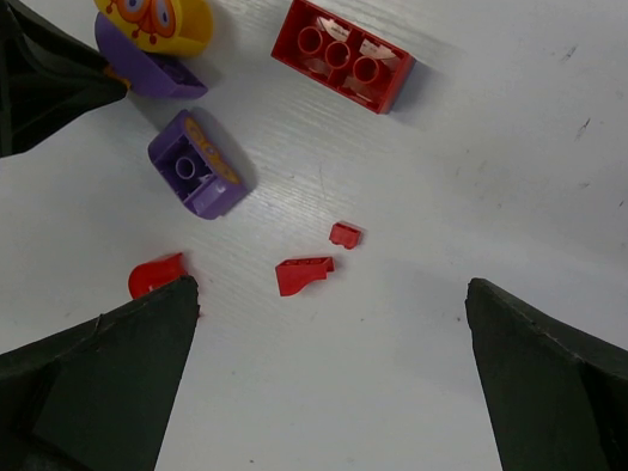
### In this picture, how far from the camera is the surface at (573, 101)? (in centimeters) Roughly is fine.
about 22 cm

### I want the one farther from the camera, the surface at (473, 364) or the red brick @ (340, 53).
the surface at (473, 364)

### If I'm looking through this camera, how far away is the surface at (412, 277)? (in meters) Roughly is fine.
about 0.27 m

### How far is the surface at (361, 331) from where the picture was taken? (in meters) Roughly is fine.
about 0.29 m

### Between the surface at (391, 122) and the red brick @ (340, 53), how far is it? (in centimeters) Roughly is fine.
about 5 cm

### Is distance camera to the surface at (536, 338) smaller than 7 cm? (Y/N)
N

